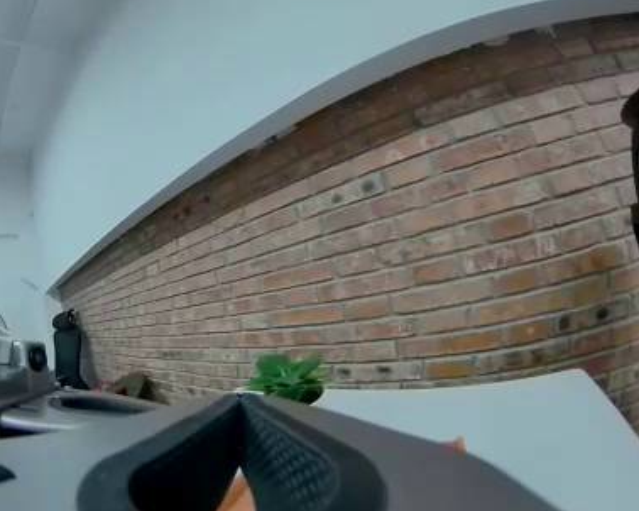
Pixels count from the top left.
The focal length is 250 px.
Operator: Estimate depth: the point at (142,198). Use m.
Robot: 0.824 m.
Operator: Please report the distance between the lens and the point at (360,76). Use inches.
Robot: 22.0 in.
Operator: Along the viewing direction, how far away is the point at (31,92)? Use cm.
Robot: 113.8 cm.
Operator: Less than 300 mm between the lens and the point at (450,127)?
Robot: No.
